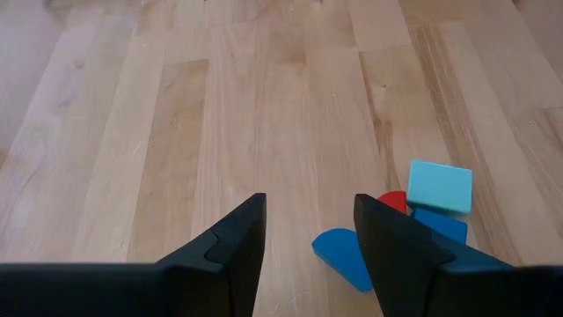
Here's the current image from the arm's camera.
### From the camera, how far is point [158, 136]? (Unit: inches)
9.6 inches

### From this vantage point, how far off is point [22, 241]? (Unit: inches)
8.6 inches

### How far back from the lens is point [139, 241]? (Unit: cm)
20.5 centimetres

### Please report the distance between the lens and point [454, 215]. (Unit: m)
0.170 metres

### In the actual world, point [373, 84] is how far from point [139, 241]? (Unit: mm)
218 millimetres

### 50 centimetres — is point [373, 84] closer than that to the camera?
yes

